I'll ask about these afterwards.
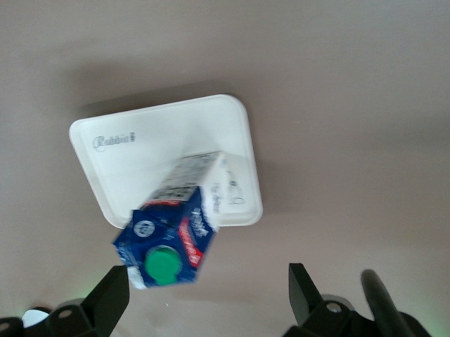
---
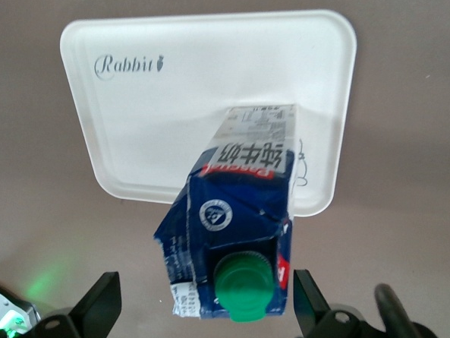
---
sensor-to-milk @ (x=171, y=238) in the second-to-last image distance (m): 0.266
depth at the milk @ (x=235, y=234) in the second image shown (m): 0.152
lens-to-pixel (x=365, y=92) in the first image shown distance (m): 0.344
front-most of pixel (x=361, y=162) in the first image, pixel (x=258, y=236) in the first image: pixel (x=361, y=162) in the first image
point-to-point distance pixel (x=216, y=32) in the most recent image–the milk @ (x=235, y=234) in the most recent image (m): 0.215
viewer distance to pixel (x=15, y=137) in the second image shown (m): 0.414
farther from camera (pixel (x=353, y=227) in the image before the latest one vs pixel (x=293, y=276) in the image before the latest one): pixel (x=353, y=227) in the image before the latest one
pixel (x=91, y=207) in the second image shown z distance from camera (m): 0.443
